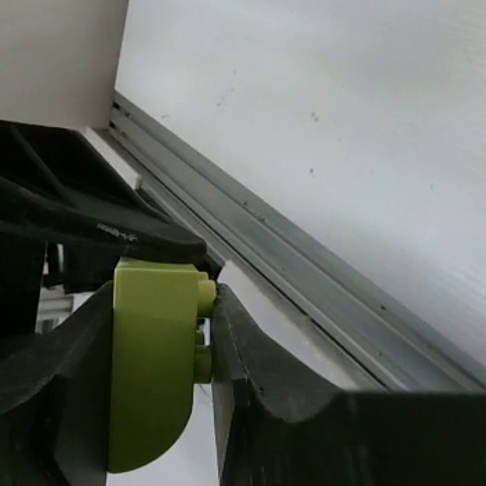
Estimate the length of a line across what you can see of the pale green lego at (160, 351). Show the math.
Physical size ~ 4.4 cm
Edge pixels: (154, 458), (166, 264)
Size in the image = sqrt((166 - 154)**2 + (458 - 264)**2) = 194 px
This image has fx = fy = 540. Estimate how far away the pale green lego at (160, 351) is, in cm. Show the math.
Depth = focal length * physical size / size in the image = 540 * 4.4 / 194 = 12.2 cm
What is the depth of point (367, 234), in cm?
36.8
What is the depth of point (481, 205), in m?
0.299
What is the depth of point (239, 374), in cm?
8.4
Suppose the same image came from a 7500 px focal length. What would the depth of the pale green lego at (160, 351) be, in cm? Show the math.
Depth = focal length * physical size / size in the image = 7500 * 4.4 / 194 = 170.1 cm
